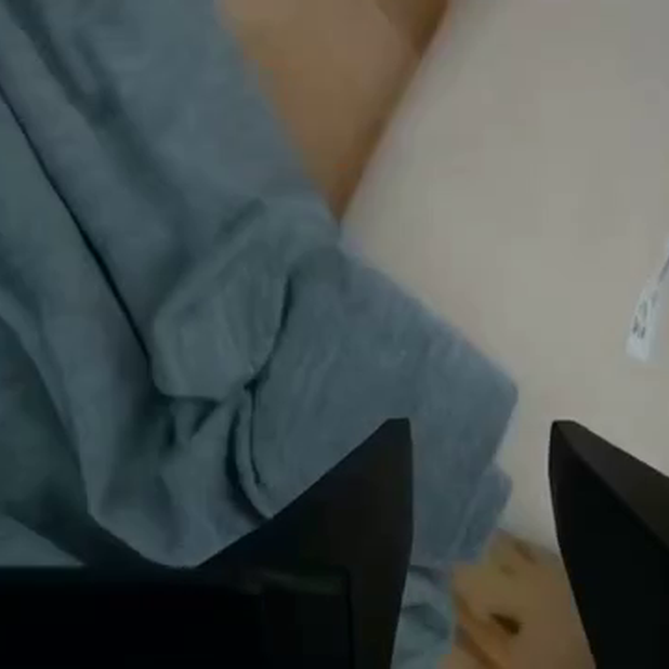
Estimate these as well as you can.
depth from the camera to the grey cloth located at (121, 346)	14.7 centimetres.
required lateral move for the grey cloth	Left.
